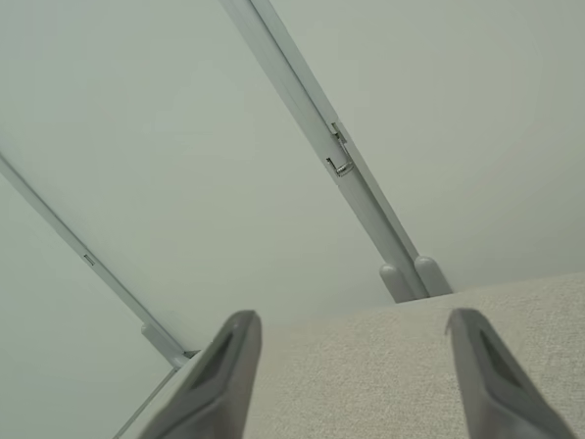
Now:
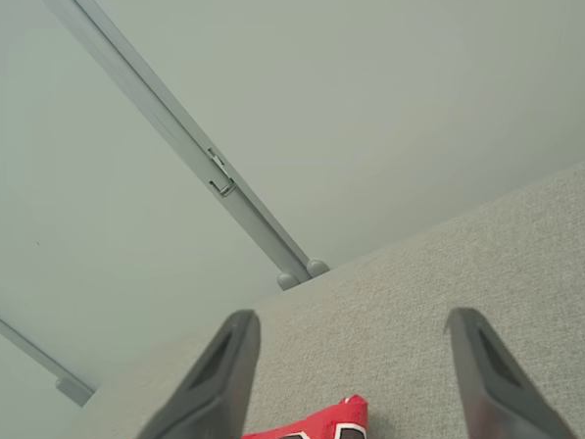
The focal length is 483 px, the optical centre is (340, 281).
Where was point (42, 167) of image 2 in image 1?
[156, 120]
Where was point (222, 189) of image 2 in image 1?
[339, 168]
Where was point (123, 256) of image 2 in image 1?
[224, 221]
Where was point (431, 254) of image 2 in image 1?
out of view
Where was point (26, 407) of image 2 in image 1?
[112, 347]
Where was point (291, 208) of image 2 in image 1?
[412, 198]
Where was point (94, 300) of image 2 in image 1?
[188, 258]
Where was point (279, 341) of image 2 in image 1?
[412, 385]
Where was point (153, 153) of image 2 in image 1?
[272, 120]
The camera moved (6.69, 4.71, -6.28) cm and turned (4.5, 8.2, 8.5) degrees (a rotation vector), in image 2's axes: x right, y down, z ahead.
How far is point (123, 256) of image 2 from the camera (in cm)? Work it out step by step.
Same point in image 1: (224, 221)
Lens distortion: small
Without the rotation = (224, 221) rotated by (-4.5, -8.2, -8.5) degrees = (144, 281)
Parallax in y = 281 − 256 = 25 px
Pixels from centre = 281 − 281 = 0 px
Depth = (focal length × move down − pixels from centre × move ahead) ÷ parallax = (483 × 4.71 − 0 × (-6.28)) ÷ 25 = (2274.93 − 0) ÷ 25 = 2274.93 ÷ 25 = 91.0 cm
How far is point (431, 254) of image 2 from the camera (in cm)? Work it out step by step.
Same point in image 1: out of view, so can't triangulate
Estimated depth ≈ 37.8 cm
